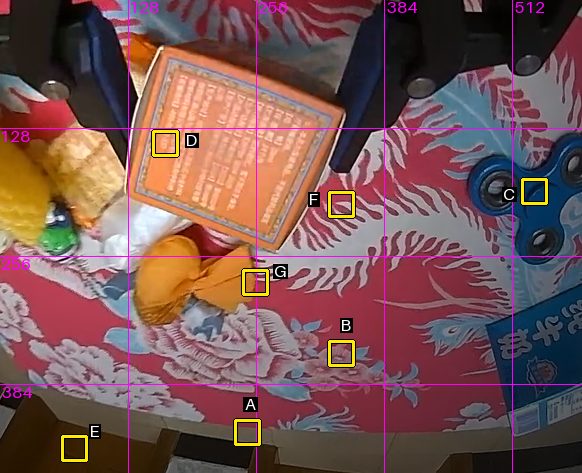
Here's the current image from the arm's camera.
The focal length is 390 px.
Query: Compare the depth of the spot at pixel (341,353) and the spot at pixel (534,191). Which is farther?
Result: the spot at pixel (341,353)
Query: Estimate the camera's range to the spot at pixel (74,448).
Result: 1.667 metres
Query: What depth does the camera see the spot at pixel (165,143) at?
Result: 0.091 metres
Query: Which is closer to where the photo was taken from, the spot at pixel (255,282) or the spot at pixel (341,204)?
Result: the spot at pixel (341,204)
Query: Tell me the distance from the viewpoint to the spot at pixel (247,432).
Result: 1.467 metres
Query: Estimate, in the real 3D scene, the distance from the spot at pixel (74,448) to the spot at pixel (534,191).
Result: 2.312 metres
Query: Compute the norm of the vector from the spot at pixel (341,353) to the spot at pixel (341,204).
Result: 0.111 metres
